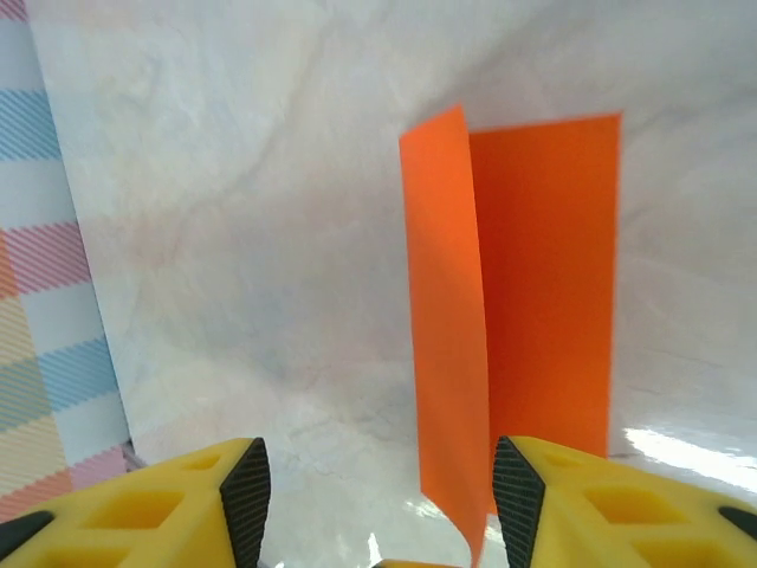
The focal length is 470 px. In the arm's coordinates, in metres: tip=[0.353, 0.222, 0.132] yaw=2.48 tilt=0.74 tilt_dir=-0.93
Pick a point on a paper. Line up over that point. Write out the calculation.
Paper: at (543, 272)
Spot straight below the gripper: (589, 308)
Gap right in the picture ≈ -0.019 m
Gap up in the picture ≈ 0.012 m
Picture right, in the arm's axes = (cos(yaw), sin(yaw)) = (cos(2.48), sin(2.48)) = (-0.789, 0.614)
Picture up, in the arm's axes = (-sin(yaw), cos(yaw)) = (-0.614, -0.789)
Move = gap right * picture right + gap up * picture up = -0.019 * (-0.789, 0.614) + 0.012 * (-0.614, -0.789) = (0.008, -0.021) m
Target = tip + move = (0.353, 0.222) + (0.008, -0.021) = (0.361, 0.201) m
Distance to move = sqrt(0.008^2 + (-0.021)^2) = 0.022 m
Already lined up (within 0.02 m)? 0.022 >= 0.02, so no
